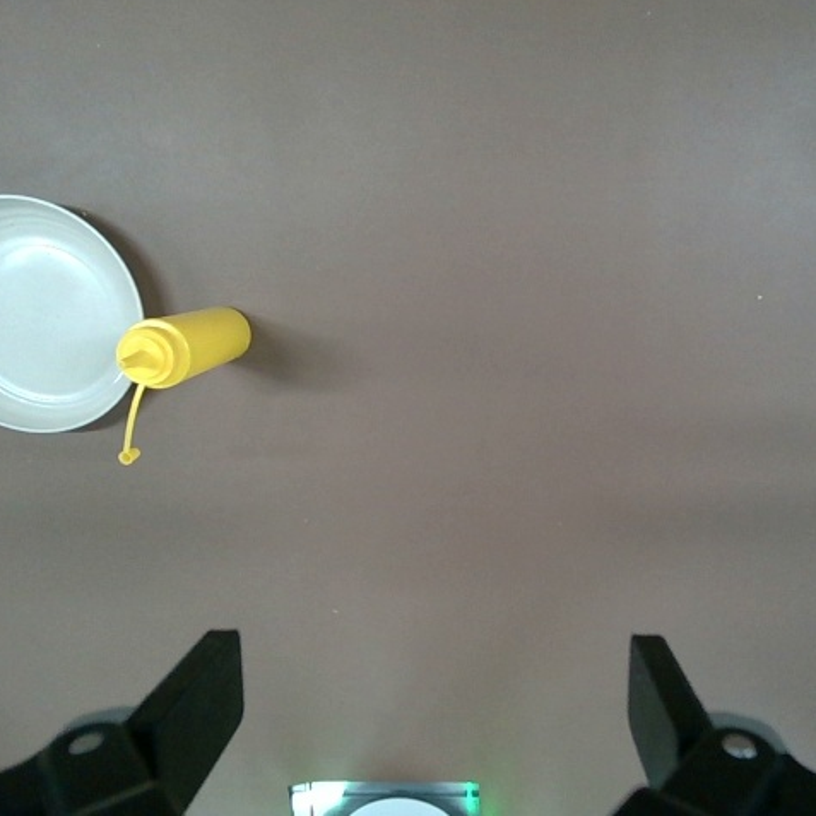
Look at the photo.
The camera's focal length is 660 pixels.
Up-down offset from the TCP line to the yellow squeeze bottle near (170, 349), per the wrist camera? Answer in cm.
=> Up 6.6 cm
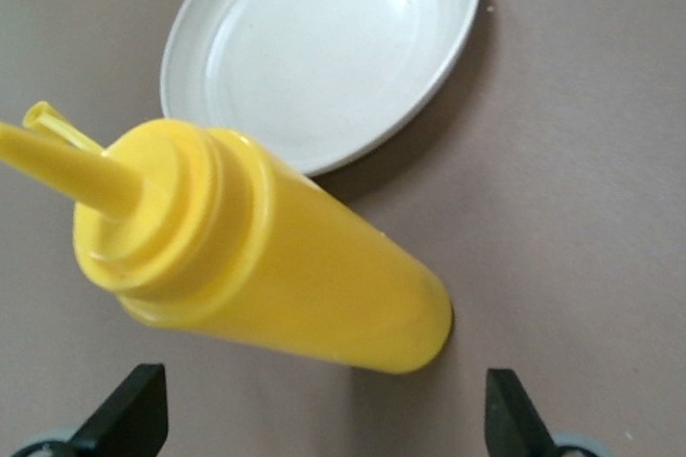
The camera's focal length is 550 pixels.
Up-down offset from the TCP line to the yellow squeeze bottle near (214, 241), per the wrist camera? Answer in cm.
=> Up 5.5 cm
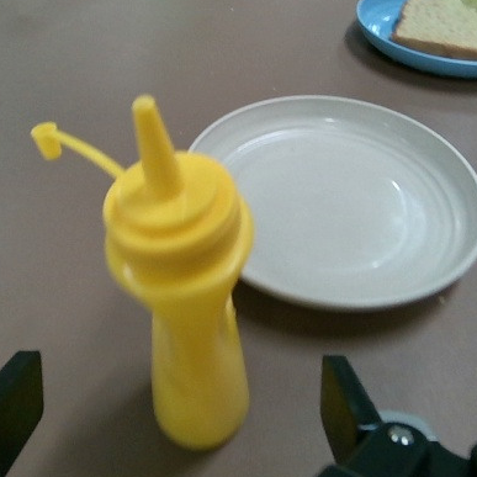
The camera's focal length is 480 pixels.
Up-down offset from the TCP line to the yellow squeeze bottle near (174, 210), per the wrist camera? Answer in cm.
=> Up 5.9 cm
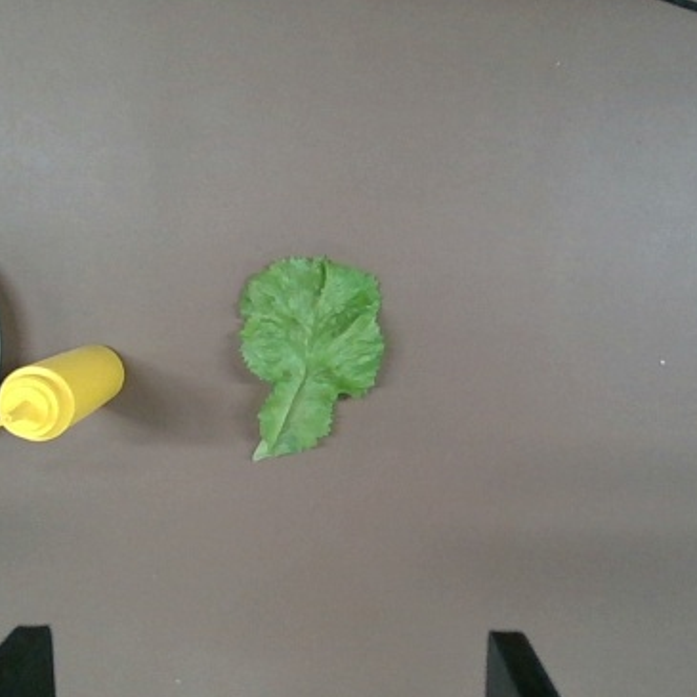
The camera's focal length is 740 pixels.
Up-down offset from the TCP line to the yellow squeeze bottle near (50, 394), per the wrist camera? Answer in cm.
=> Up 1.8 cm
